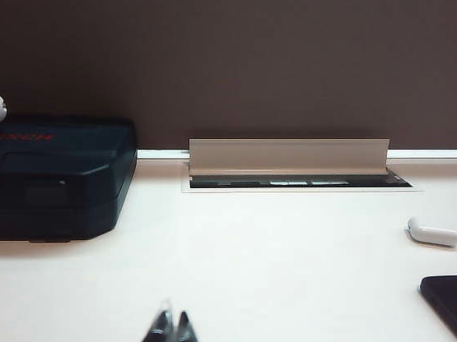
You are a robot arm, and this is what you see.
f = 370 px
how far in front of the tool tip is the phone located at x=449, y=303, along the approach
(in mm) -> Around 188 mm
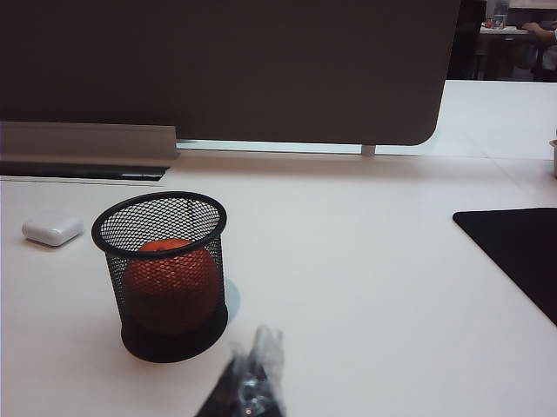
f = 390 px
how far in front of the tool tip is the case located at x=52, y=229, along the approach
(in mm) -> Around 276 mm
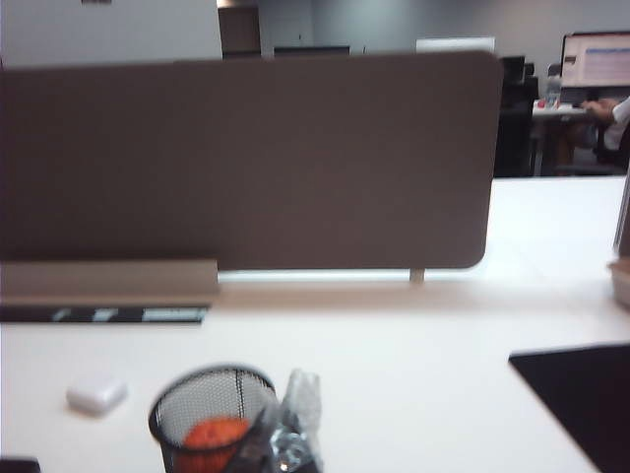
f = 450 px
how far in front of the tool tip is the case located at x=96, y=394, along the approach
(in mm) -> Around 243 mm
